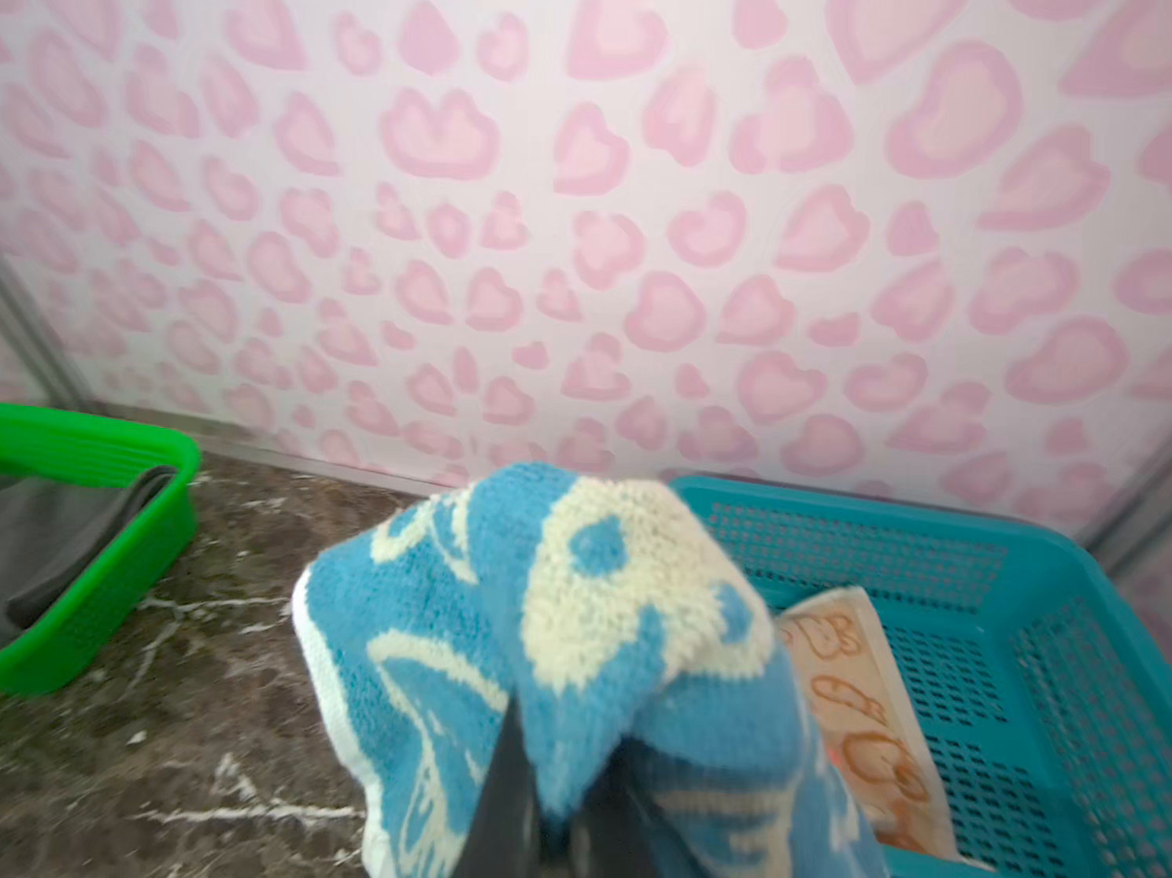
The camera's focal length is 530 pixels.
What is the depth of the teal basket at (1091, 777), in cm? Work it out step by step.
Actual size: about 17.7 cm
Edge pixels: (921, 725), (1106, 579)
Size in the image = sqrt((1106 - 921)^2 + (725 - 579)^2) = 236 px
Depth = focal length * actual size / size in the image = 530 * 17.7 / 236 = 39.8 cm
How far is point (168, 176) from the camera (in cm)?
50.8
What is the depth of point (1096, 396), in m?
0.407
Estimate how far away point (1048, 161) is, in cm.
33.3
